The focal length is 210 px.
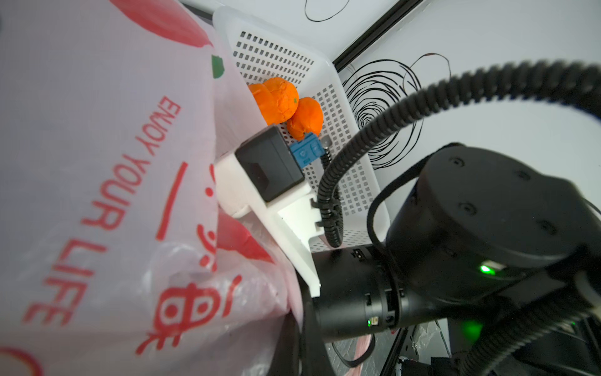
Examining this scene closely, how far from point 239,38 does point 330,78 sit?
7.91 inches

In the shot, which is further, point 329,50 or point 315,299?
point 329,50

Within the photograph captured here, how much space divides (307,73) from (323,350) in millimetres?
437

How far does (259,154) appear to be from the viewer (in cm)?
9.6

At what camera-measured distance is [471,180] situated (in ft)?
0.304

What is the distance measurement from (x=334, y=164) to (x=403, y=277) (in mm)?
81

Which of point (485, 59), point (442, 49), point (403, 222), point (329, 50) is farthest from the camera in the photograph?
point (329, 50)

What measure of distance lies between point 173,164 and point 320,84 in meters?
0.429

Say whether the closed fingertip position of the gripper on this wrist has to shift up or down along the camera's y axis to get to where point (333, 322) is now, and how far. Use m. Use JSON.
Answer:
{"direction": "down", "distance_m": 0.025}

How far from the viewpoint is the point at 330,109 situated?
433mm

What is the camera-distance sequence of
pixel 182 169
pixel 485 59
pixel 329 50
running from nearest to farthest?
pixel 182 169
pixel 485 59
pixel 329 50

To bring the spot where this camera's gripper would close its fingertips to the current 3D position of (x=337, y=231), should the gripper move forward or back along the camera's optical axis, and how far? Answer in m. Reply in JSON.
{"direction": "forward", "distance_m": 0.034}

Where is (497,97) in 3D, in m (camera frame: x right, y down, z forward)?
(0.057, -0.025, 0.060)

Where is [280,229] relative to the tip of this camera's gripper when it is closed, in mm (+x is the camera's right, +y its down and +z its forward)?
(-9, -32, 9)

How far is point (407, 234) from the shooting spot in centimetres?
11.1

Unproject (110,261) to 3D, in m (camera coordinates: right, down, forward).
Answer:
(-0.044, 0.016, 0.049)

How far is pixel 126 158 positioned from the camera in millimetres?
57

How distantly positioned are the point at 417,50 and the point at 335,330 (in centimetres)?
69.7

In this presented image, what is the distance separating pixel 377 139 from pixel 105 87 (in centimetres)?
9.0

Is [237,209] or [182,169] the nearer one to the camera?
[182,169]

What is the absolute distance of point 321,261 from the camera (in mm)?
145

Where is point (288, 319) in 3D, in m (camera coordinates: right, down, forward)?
(-0.004, 0.046, 0.080)

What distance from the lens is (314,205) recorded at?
117 millimetres

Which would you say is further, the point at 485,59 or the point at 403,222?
the point at 485,59

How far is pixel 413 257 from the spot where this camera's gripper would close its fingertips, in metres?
0.064

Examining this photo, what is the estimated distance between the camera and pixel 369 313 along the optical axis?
13.1 cm

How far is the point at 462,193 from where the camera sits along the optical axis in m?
0.089
